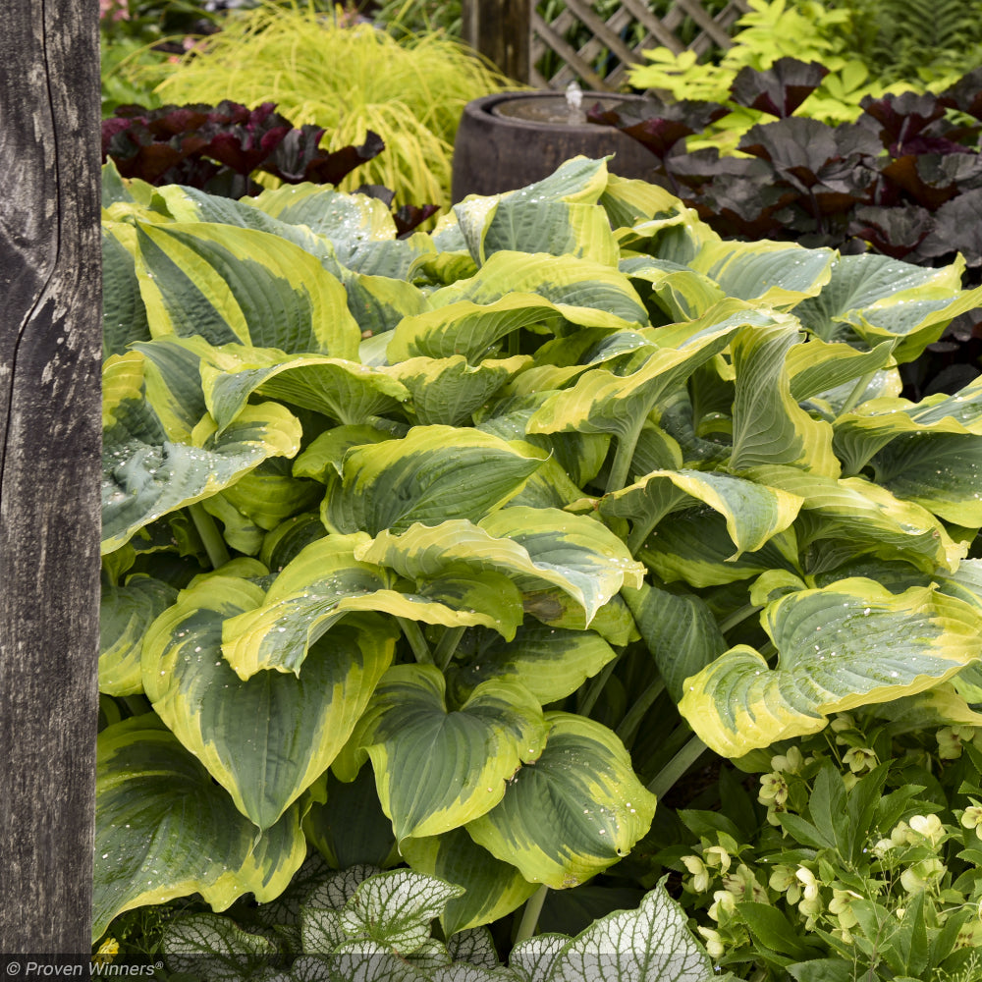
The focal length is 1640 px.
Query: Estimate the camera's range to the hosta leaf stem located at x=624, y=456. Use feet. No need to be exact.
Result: 6 feet.
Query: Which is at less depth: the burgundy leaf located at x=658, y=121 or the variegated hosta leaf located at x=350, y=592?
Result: The variegated hosta leaf.
